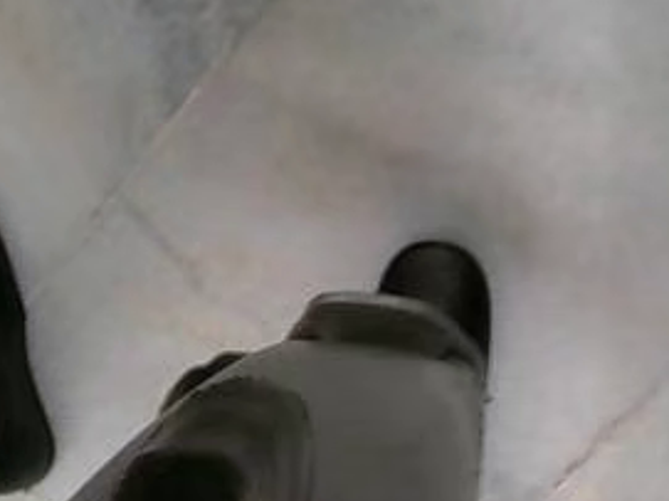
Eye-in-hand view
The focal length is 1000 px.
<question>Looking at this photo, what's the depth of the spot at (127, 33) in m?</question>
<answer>0.627</answer>
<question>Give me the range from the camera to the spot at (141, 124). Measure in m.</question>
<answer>0.629</answer>
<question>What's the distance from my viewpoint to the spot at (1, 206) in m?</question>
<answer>0.650</answer>
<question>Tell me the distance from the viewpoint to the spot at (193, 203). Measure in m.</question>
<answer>0.628</answer>
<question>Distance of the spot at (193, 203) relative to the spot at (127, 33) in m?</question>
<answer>0.109</answer>
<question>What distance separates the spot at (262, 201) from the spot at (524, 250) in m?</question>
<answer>0.160</answer>
